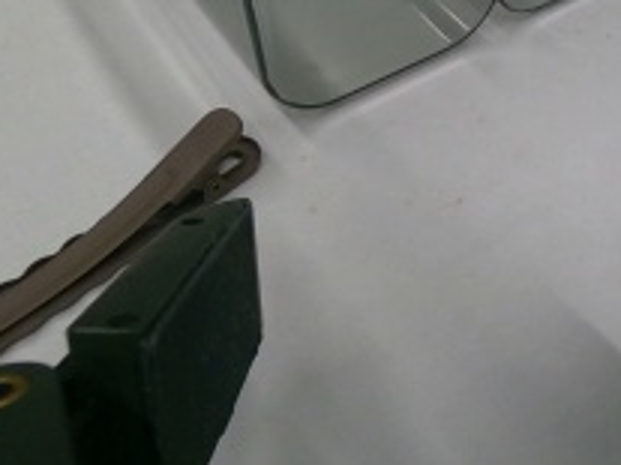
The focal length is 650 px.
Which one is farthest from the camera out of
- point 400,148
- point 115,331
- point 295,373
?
point 400,148

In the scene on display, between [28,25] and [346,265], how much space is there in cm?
10.2

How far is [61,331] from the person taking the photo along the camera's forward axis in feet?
0.40

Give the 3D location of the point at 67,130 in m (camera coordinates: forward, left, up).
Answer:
(0.147, 0.050, 0.022)

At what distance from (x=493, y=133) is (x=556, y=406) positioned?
0.06 meters

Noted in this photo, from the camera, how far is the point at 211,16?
15.6 centimetres

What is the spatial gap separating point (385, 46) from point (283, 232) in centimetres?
4.6

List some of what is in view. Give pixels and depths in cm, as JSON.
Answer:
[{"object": "hair clip", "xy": [46, 283], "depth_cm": 12.5}]

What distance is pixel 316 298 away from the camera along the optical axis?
121 mm

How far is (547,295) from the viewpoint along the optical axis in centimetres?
11.6

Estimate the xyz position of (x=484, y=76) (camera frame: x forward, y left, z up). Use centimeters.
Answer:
(14.6, -4.0, 3.6)

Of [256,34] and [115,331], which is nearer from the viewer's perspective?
[115,331]

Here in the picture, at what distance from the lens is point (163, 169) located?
0.13m

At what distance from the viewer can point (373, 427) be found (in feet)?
0.35

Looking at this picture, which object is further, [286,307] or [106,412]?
[286,307]

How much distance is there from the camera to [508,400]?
4.22 inches

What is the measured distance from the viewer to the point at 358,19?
127mm
